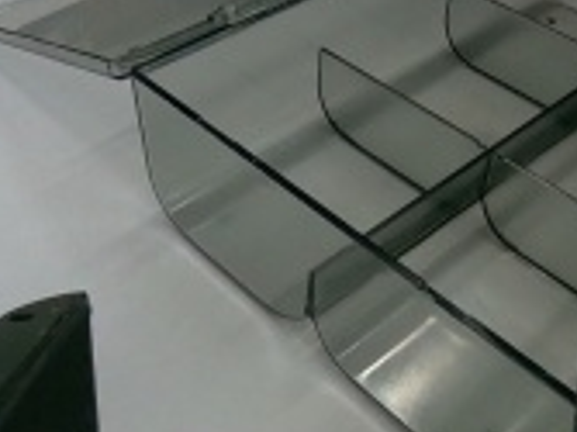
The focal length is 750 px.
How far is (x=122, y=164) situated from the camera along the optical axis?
0.220 metres

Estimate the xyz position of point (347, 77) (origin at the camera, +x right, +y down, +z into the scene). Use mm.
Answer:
(16, -38, 215)

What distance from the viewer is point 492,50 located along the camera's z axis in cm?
24.9

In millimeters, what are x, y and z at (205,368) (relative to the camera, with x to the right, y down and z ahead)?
(-19, 35, 170)

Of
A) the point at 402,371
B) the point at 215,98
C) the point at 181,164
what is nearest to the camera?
the point at 402,371

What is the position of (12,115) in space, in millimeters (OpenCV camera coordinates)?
(-86, -31, 235)

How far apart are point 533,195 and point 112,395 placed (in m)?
0.110

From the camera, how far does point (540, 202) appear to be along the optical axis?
7.20 inches

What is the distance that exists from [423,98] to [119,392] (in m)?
0.137

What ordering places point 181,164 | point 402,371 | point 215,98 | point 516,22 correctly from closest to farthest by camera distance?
point 402,371, point 181,164, point 215,98, point 516,22

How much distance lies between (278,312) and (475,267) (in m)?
0.052

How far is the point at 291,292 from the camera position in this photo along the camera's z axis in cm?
17.0

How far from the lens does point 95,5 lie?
0.276 meters

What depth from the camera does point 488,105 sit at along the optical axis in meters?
0.243

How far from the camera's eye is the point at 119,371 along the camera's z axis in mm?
169

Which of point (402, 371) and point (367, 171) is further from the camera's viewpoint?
point (367, 171)

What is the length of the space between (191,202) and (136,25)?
0.106m

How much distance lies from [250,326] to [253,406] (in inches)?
0.87

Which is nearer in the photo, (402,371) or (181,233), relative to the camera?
(402,371)

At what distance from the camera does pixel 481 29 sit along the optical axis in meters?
0.248

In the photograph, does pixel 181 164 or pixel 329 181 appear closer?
pixel 181 164

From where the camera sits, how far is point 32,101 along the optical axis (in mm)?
240
